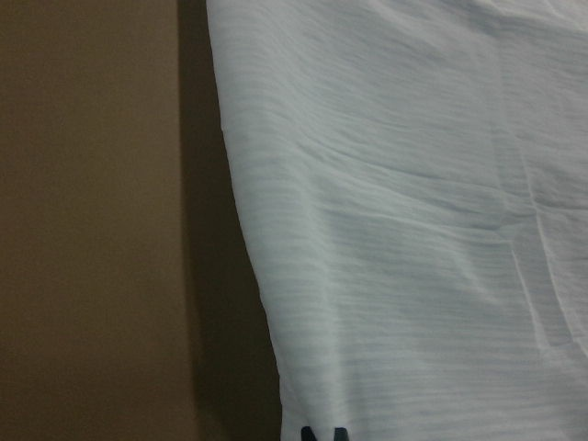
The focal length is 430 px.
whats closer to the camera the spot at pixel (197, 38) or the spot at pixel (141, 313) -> The spot at pixel (141, 313) is in front.
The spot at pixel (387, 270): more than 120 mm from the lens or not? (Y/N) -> Y
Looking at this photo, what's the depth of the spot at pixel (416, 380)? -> I'd say 198 mm.
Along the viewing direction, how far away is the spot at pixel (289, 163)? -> Close to 178 mm.
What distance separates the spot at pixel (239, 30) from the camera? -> The camera is 189 mm from the spot at pixel (239, 30).
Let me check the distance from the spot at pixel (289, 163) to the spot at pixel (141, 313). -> It's about 84 mm.
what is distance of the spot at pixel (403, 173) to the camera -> Estimated at 225 mm.
